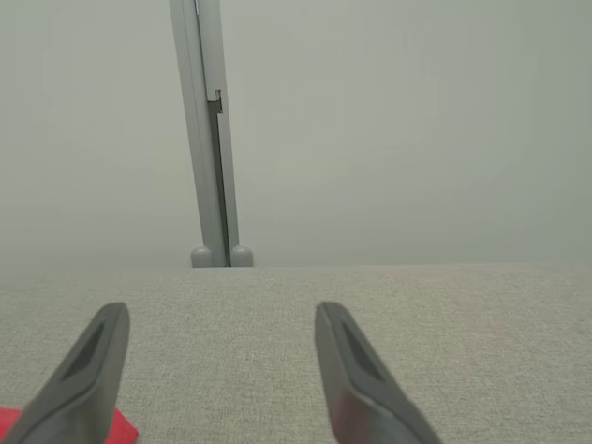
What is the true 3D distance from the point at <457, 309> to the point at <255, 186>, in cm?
43.6 cm.

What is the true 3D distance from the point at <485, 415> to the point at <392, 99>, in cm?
51.6 cm.

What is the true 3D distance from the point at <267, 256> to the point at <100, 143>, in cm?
34.2 cm.

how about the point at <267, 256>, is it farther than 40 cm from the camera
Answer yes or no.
Yes.

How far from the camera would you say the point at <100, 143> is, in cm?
74.0 cm.

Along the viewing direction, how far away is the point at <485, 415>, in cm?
29.1 cm.

